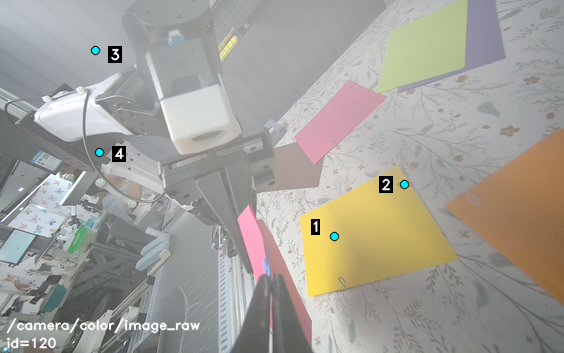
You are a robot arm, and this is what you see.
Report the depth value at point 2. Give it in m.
0.313 meters
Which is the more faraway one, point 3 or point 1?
point 3
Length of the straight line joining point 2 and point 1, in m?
0.139 meters
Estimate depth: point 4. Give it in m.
0.378 meters
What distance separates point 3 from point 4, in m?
0.365 meters
